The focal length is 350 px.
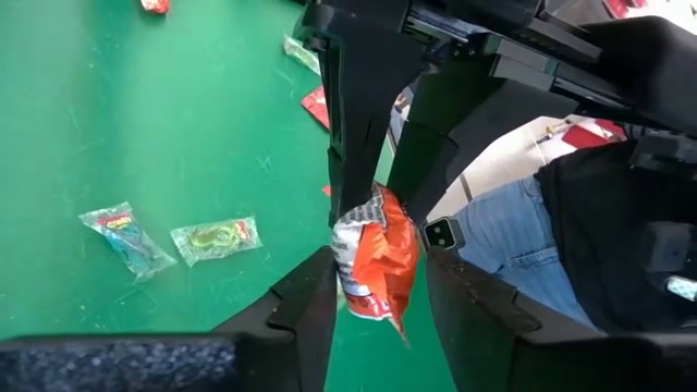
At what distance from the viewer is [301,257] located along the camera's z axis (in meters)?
0.38

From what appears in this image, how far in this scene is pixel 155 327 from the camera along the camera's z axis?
27.0 centimetres

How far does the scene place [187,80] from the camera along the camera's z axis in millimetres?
381

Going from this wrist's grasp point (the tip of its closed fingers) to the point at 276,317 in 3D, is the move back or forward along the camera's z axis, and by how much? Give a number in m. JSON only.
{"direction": "back", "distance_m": 0.047}

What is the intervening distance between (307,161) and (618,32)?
0.36m

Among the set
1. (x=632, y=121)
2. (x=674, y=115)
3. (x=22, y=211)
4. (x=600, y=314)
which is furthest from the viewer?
(x=600, y=314)

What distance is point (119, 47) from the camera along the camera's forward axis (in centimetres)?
34.7

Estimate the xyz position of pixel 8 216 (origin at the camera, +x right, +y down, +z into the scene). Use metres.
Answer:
(-0.239, 0.012, 0.243)

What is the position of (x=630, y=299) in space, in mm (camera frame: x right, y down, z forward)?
(528, 191, 662)

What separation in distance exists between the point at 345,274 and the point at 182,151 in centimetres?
31.1

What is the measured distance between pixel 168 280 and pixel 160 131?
0.478 feet

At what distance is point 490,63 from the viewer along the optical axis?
0.11 meters

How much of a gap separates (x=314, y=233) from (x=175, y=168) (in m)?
0.16

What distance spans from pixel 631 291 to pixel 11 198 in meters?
0.89

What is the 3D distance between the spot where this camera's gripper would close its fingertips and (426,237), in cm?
41.5

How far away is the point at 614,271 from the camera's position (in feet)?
2.19

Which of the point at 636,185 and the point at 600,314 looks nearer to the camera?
the point at 636,185

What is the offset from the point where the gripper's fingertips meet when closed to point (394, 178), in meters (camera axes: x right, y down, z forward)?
(0.007, -0.027, 0.029)

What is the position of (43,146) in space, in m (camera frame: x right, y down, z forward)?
(-0.242, -0.041, 0.273)

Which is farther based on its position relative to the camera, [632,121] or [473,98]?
[632,121]

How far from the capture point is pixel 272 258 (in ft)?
1.17

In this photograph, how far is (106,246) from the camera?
272mm

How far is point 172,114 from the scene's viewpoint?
353 mm

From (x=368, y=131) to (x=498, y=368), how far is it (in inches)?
2.75

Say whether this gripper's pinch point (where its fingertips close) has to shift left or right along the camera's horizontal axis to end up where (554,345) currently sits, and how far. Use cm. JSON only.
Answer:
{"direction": "right", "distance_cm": 1.9}

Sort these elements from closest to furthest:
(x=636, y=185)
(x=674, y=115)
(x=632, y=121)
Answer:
(x=674, y=115) → (x=632, y=121) → (x=636, y=185)

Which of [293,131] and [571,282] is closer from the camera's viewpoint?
[293,131]
